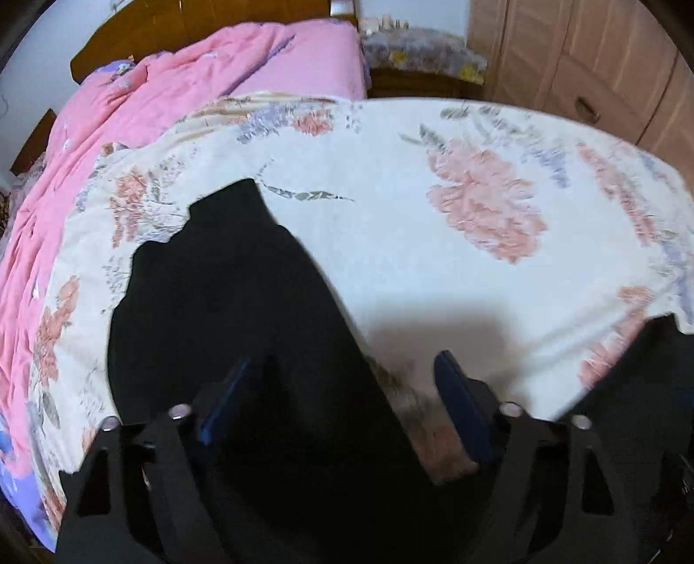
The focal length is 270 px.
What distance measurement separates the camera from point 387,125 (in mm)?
212

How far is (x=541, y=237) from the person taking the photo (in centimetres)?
15.8

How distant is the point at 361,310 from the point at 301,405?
6.2 cm

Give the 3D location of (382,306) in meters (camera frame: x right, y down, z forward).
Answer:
(0.020, 0.014, 0.153)

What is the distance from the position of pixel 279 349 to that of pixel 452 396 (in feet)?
0.29

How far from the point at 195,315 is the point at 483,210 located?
0.20m

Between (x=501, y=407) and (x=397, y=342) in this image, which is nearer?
(x=501, y=407)

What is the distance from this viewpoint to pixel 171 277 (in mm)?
164

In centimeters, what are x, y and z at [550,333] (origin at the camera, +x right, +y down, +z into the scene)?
(12.7, 3.1, 13.3)

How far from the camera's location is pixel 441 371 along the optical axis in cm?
10.4

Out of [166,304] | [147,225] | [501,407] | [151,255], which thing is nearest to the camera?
[501,407]

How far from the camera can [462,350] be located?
13.8 cm

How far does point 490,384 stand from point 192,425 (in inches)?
5.63

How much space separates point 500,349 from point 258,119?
0.974 feet

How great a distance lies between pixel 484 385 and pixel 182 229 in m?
0.22

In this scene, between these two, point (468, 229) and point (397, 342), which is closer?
point (397, 342)

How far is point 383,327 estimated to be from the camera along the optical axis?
0.487 ft

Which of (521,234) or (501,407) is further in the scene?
(521,234)

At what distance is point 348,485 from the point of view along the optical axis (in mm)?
112

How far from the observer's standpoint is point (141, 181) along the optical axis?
0.23 m

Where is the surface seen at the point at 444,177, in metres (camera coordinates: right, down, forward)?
(0.072, -0.078, 0.183)

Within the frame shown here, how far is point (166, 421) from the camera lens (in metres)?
0.06

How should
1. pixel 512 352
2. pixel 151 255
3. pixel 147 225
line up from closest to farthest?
pixel 512 352
pixel 151 255
pixel 147 225
